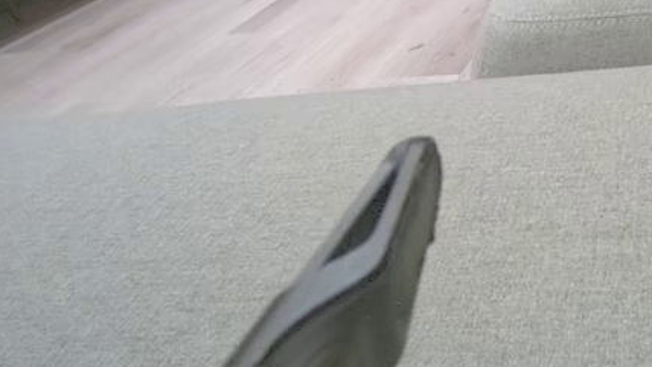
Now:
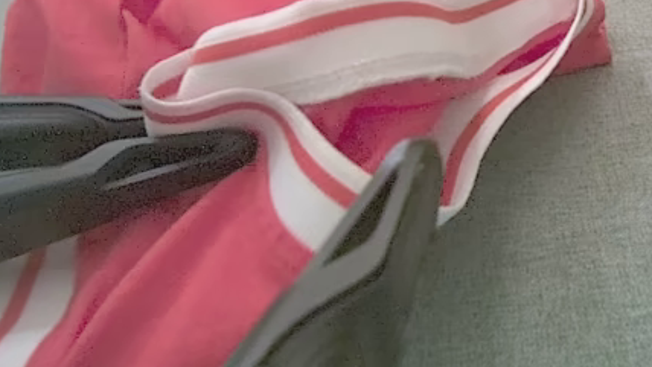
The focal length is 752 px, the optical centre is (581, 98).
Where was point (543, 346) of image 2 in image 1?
out of view
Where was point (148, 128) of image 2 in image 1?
moved
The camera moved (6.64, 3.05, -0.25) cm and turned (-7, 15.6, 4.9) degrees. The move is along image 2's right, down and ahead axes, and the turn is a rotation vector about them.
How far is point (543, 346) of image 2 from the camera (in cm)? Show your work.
Same point in image 1: out of view, so can't triangulate
Depth by eye ≈ 19.7 cm
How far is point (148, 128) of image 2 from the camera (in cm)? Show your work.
Same point in image 1: it moved, so can't triangulate
Depth by eye ≈ 18.7 cm
